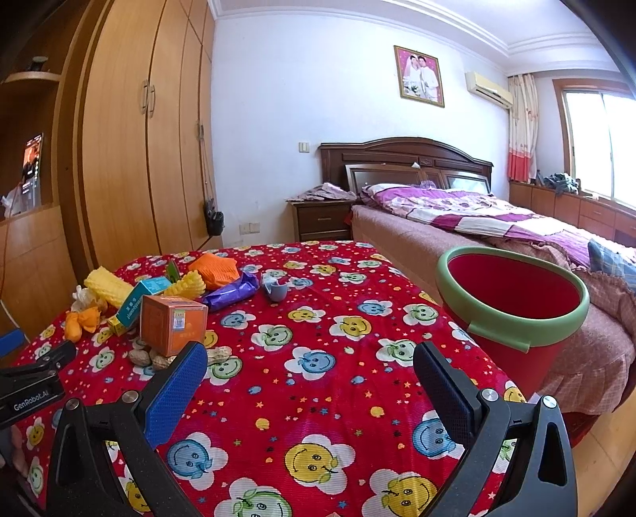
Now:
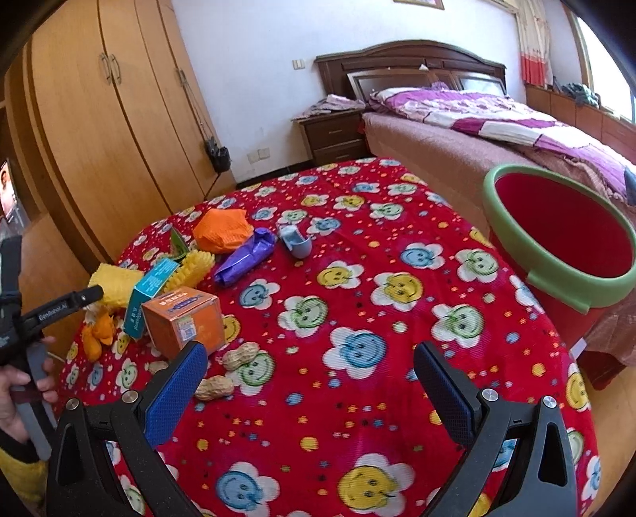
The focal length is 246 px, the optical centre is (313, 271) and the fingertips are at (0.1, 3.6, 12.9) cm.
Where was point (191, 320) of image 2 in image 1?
[183, 315]
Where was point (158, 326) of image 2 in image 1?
[153, 313]
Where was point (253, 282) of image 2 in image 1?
[234, 311]
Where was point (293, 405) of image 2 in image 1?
[253, 393]
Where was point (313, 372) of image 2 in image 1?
[274, 372]
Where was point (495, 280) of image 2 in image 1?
[434, 324]
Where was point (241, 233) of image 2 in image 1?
[230, 275]
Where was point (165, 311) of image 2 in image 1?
[165, 302]
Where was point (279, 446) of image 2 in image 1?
[235, 423]
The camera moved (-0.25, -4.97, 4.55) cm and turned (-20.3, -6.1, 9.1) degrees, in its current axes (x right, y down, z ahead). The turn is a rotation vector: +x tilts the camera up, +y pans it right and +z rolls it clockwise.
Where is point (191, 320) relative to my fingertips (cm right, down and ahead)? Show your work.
Match in image 1: (183, 315)
Lens distortion: significant, but it mostly cancels in the depth
Without the rotation = (183, 315) rotated by (20.3, 6.1, -9.1) degrees = (218, 244)
Disparity in y = 244 − 320 = -76 px
Pixels from centre = 244 − 271 = -27 px
Depth = (focal length × move down − pixels from centre × move ahead) ÷ disparity = (246 × (-4.97) − (-27) × 4.55) ÷ (-76) = (-1222.62 − (-122.85)) ÷ (-76) = -1099.77 ÷ (-76) = 14.5 cm
Right of the camera ≈ -8.0 cm
Down from the camera ≈ 3.2 cm
Offset = (right, down, depth) − fingertips = (-8.0, 3.2, 14.5) − (0.1, 3.6, 12.9) = (-8.1, -0.4, 1.6) cm
Between the fingers? no
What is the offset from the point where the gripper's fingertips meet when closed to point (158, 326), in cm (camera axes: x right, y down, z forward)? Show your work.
Match in image 1: (153, 313)
Lens distortion: significant, but it mostly cancels in the depth
Without the rotation = (153, 313) rotated by (20.3, 6.1, -9.1) degrees = (191, 247)
Disparity in y = 247 − 326 = -79 px
Pixels from centre = 247 − 271 = -24 px
Depth = (focal length × move down − pixels from centre × move ahead) ÷ disparity = (246 × (-4.97) − (-24) × 4.55) ÷ (-79) = (-1222.62 − (-109.2)) ÷ (-79) = -1113.42 ÷ (-79) = 14.1 cm
Right of the camera ≈ -10.6 cm
Down from the camera ≈ 3.8 cm
Offset = (right, down, depth) − fingertips = (-10.6, 3.8, 14.1) − (0.1, 3.6, 12.9) = (-10.7, 0.2, 1.2) cm
Between the fingers? no
